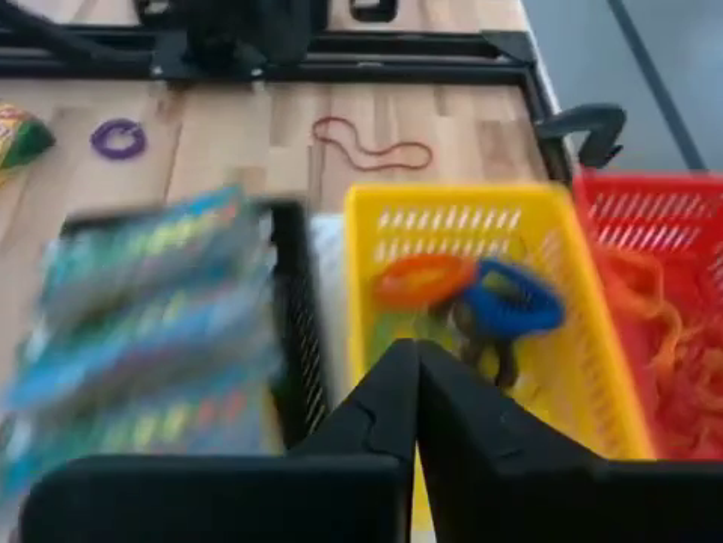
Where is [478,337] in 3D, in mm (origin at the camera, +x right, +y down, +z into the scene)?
(57, 32, 236)

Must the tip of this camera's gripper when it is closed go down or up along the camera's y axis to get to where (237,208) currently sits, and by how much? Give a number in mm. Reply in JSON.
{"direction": "up", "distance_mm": 42}

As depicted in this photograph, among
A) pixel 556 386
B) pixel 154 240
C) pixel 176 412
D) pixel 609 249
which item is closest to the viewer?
pixel 176 412

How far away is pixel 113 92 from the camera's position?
552 mm

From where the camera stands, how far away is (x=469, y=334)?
0.237 m

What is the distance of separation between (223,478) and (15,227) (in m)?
0.522

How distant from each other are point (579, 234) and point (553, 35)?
2247 millimetres

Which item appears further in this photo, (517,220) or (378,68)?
(378,68)

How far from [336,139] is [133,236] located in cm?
38.6

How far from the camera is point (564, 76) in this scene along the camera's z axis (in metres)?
1.957

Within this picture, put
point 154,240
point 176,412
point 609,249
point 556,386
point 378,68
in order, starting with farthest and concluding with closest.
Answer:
point 378,68
point 609,249
point 556,386
point 154,240
point 176,412

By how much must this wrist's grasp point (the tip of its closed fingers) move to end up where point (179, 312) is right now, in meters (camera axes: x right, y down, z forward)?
(-0.069, -0.007, 0.042)

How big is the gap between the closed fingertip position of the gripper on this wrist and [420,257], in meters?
0.161

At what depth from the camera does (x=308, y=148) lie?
1.707ft

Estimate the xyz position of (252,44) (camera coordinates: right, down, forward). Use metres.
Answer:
(-0.073, -0.152, 0.331)

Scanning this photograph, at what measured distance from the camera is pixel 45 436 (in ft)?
0.440

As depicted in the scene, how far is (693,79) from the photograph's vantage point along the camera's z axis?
1.985m

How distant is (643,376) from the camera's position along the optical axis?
234 mm

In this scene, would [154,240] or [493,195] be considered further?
[493,195]

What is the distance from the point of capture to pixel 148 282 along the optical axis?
0.524ft

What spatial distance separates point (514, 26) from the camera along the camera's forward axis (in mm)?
648

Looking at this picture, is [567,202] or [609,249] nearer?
[567,202]

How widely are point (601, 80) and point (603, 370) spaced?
83.45 inches

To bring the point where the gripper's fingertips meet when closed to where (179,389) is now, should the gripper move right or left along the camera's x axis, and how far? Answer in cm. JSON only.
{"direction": "left", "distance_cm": 6.6}

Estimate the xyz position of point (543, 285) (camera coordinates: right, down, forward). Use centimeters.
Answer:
(8.9, 0.7, 23.6)

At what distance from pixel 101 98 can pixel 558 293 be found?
531 mm

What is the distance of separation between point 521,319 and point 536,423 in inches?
6.41
